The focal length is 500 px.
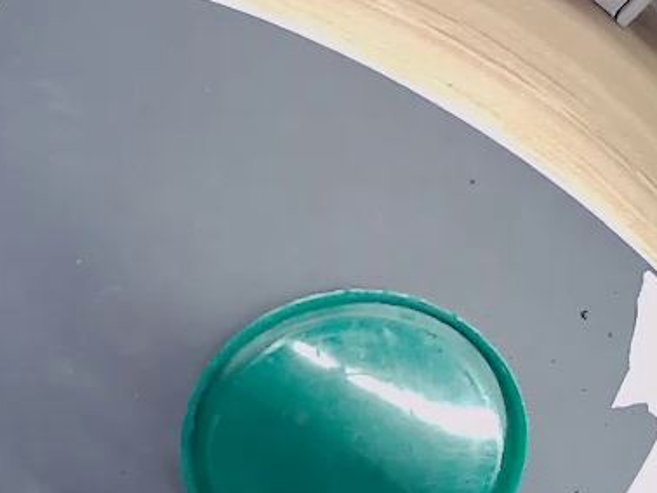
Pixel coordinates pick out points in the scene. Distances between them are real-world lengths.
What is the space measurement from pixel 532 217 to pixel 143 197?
0.339 ft

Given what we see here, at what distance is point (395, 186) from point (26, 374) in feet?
0.395

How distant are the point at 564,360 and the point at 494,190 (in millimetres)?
50

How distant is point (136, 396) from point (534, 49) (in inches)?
6.16

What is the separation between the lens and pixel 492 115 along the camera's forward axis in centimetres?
12.7

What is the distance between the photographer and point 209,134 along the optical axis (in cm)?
12.5

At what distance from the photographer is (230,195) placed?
122mm

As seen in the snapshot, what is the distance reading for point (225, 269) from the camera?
119 mm

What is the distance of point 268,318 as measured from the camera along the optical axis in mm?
110

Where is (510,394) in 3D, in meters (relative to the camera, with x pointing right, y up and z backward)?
(0.044, -0.036, -0.108)

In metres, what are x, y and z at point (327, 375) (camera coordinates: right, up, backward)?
(0.000, -0.030, -0.111)

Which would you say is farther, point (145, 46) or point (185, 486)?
point (145, 46)

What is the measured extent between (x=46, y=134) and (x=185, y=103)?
0.051 meters

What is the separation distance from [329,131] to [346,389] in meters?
0.064

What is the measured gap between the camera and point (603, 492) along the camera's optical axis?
4.25 inches

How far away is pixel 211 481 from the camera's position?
0.351ft

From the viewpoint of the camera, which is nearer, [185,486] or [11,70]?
[185,486]

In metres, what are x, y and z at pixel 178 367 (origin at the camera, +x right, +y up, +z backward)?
(-0.037, -0.030, -0.115)

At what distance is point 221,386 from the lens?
110mm

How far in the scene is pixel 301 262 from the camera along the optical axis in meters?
0.119
